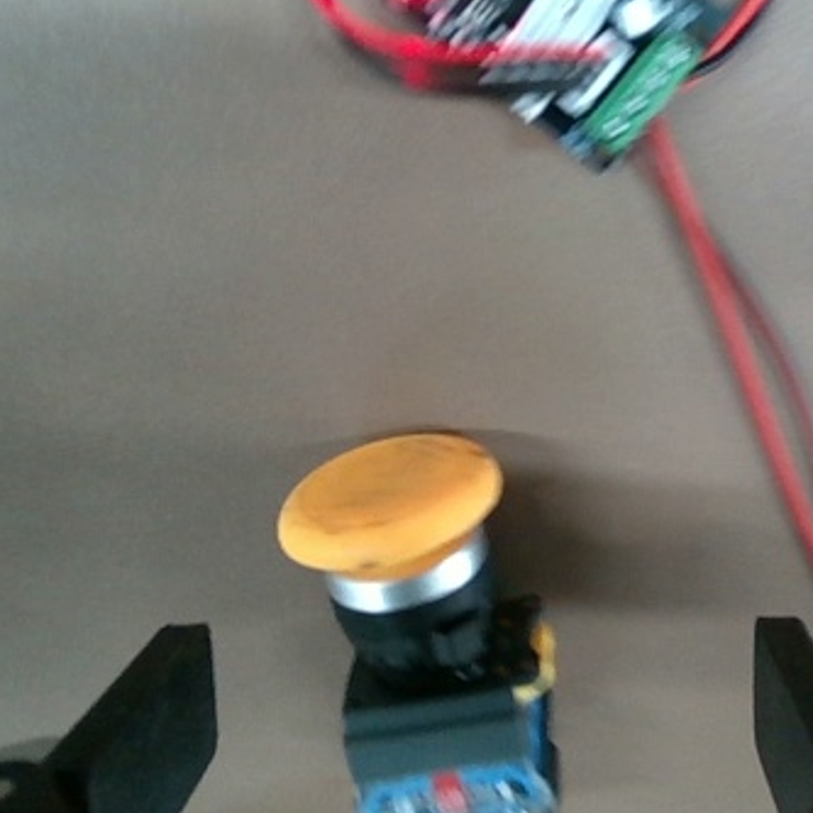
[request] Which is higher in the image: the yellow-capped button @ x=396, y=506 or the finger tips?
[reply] the yellow-capped button @ x=396, y=506
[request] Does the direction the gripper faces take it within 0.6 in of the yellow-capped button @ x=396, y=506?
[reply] no
